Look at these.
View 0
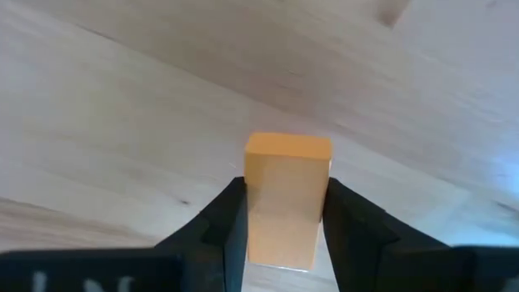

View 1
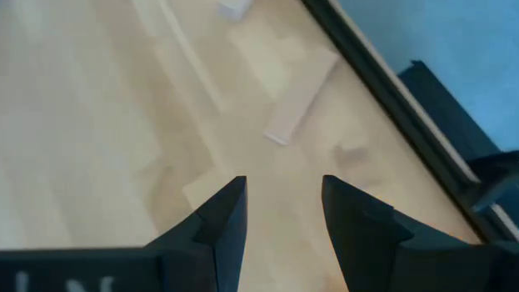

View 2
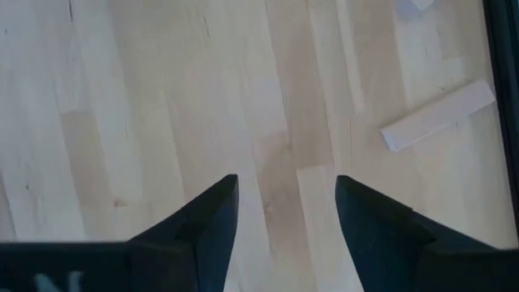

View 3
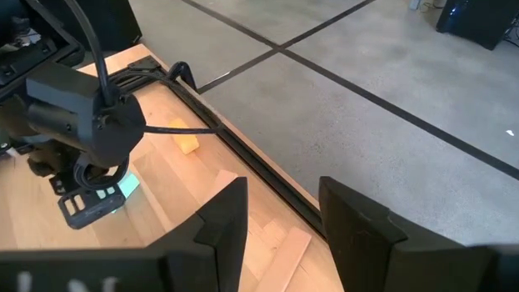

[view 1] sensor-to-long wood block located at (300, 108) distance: 30.6cm
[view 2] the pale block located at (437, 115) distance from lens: 31.1cm
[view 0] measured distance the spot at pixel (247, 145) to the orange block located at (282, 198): 2.3cm
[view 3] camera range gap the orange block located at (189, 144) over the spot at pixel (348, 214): 41.2cm
